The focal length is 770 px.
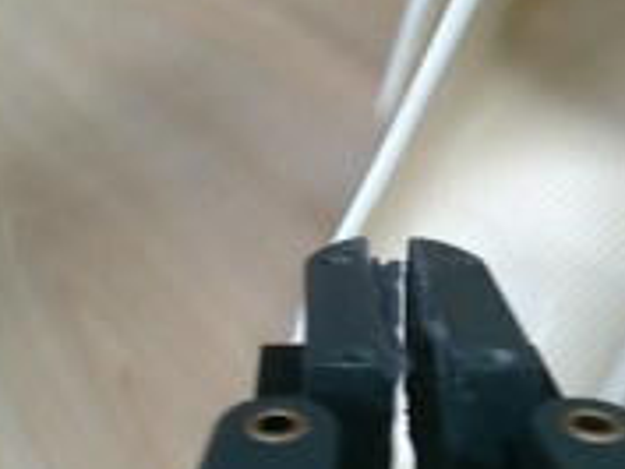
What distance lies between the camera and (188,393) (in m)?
0.23

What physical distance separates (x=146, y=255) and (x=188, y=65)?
9.4cm

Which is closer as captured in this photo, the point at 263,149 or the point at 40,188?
the point at 263,149

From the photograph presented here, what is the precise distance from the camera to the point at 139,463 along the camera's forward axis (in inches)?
8.59

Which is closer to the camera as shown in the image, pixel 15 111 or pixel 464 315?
pixel 464 315

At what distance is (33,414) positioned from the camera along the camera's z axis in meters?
0.24

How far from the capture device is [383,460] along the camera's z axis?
79 mm

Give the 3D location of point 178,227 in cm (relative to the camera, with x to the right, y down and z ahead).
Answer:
(-4.6, -0.2, 26.7)

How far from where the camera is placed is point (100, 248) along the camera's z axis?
27.2 cm

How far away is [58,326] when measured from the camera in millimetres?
257

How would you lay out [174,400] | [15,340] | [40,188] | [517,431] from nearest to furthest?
[517,431], [174,400], [15,340], [40,188]

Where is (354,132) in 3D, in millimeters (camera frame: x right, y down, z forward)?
(15, -36, 270)

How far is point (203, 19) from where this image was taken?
333 millimetres

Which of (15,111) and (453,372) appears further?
(15,111)

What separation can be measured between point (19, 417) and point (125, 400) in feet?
0.12

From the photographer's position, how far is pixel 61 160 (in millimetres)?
305

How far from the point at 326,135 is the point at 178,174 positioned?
56mm

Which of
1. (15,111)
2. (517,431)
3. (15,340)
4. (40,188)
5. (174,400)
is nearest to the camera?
(517,431)

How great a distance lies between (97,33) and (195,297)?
0.530 ft

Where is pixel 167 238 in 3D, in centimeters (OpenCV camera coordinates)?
(-5.0, 0.1, 26.6)

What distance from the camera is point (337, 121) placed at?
0.903 ft
